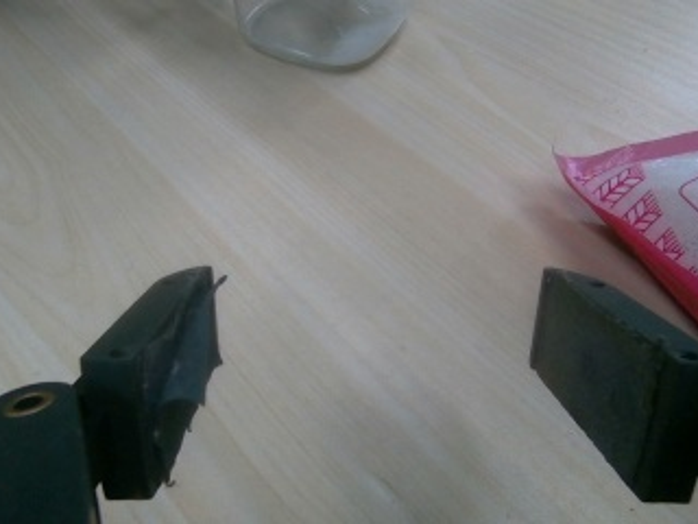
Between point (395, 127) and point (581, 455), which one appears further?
point (395, 127)

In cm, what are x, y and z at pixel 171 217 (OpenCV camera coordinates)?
(-6.3, -1.6, 16.6)

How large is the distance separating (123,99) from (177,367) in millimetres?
169

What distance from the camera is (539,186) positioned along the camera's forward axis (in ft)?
0.591

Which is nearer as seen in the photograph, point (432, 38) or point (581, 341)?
point (581, 341)

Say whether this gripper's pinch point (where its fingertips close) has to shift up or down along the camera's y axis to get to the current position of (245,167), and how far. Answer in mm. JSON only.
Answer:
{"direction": "up", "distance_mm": 43}

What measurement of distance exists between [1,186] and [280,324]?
4.79 inches

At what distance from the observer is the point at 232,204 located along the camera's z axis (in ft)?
0.559

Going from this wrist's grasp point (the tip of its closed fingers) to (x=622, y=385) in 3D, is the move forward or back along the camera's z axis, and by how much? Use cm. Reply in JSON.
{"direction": "back", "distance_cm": 3.8}

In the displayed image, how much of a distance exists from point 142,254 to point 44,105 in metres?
0.097

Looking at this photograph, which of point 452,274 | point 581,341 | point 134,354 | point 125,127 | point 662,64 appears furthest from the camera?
point 662,64

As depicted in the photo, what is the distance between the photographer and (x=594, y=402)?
82 mm

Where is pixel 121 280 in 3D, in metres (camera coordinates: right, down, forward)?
(-0.074, 0.006, 0.151)

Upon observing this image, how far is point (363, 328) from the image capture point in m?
0.145

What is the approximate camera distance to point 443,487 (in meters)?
0.121

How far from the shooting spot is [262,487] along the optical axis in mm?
119

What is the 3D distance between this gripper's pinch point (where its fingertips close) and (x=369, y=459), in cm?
4.7

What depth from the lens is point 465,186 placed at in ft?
0.587

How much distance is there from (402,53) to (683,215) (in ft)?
0.459

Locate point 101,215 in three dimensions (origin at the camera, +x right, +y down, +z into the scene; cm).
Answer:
(-8.9, -1.7, 16.6)

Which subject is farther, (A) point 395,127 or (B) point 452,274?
(A) point 395,127

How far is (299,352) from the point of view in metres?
0.140

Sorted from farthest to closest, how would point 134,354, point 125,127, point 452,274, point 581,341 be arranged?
point 125,127
point 452,274
point 581,341
point 134,354

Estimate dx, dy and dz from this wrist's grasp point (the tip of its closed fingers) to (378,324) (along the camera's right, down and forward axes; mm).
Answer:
(4, 13, 33)

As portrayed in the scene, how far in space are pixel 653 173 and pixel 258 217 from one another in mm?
127

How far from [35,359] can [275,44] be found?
0.167m

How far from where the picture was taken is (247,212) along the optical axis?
168mm
